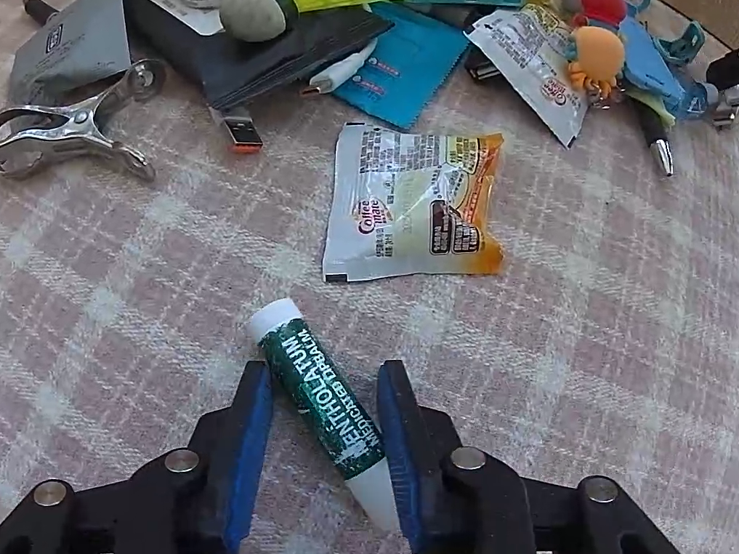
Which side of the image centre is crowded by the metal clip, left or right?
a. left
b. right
a.
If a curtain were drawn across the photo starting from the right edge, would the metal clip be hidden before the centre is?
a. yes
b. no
b.
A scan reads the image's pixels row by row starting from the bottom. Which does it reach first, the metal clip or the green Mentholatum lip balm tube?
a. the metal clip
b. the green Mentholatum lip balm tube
b.
